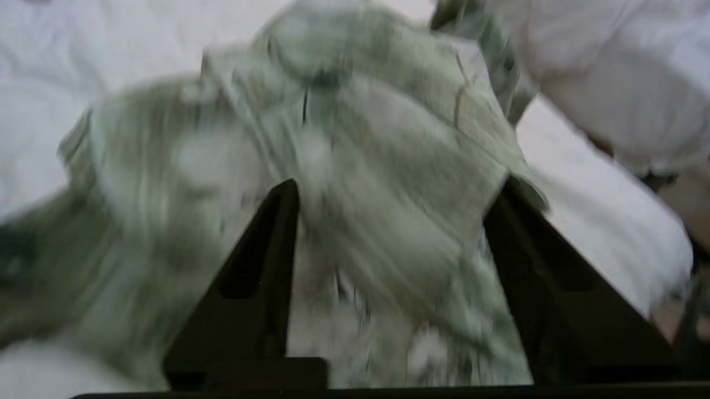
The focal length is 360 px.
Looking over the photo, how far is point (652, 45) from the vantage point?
813 mm

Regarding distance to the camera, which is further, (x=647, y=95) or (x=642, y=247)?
(x=647, y=95)

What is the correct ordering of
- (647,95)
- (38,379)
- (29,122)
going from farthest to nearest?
1. (647,95)
2. (29,122)
3. (38,379)

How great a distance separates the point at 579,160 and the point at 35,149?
673 mm

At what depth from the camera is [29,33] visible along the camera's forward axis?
435mm

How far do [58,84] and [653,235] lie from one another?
77.7cm

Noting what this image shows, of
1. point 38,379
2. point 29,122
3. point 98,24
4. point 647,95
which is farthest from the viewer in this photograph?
point 647,95

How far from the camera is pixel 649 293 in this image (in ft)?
1.489

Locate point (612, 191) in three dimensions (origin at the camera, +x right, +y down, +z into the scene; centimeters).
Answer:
(36.2, -1.9, 50.0)

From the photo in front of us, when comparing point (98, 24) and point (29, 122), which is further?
point (98, 24)

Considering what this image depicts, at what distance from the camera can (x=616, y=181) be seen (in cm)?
51.8

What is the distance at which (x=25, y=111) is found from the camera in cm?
39.1

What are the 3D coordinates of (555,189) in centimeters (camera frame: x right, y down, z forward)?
(26.8, -2.1, 47.7)

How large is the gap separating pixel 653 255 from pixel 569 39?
64.5cm

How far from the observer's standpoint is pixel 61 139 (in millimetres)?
384

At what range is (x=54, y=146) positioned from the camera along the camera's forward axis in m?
0.378

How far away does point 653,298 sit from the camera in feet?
1.491

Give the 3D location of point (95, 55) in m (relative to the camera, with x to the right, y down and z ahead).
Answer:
(-0.320, -0.184, 0.439)

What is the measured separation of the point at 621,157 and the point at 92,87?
1209 millimetres

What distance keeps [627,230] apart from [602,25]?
0.608m

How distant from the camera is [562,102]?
1039 millimetres

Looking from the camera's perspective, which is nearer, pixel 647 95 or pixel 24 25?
pixel 24 25

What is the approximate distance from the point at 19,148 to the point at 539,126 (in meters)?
0.645
